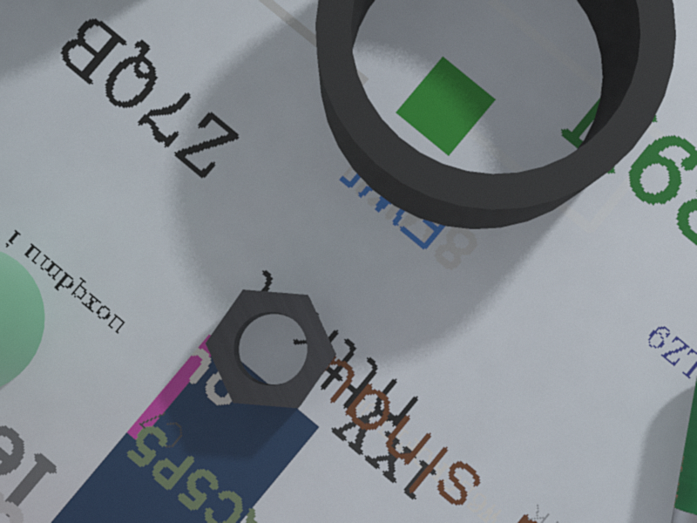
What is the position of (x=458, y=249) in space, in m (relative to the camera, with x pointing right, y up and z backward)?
(0.033, 0.004, -0.362)

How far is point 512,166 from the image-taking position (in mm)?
364

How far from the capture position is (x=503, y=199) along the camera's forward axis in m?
0.315

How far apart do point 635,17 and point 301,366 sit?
0.448 ft

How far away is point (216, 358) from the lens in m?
0.342

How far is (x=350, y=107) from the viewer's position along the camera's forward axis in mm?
317

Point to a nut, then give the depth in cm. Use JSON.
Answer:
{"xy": [233, 333], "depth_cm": 34.3}

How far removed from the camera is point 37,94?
0.366 metres

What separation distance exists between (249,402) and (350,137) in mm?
81

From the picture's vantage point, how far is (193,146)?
0.364m

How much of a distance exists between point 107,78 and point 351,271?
3.70 inches

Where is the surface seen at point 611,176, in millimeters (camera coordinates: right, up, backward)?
(79, 25, -364)

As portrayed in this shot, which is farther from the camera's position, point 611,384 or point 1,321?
point 611,384

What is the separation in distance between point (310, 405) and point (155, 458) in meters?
0.048

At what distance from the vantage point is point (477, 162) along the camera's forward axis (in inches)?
14.33

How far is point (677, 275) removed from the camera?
0.361 meters

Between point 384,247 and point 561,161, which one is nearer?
point 561,161
